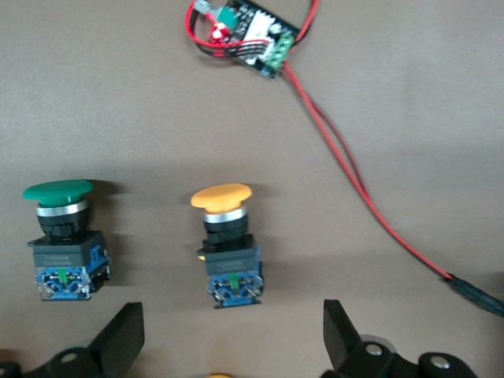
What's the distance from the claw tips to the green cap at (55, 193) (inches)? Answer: 5.2 in
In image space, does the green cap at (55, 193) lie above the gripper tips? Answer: yes
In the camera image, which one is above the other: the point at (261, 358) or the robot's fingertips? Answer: the robot's fingertips
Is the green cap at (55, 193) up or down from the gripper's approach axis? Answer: up
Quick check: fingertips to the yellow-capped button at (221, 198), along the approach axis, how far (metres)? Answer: 0.029 m
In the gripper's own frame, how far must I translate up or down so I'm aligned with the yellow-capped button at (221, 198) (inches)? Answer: up 2.2 in
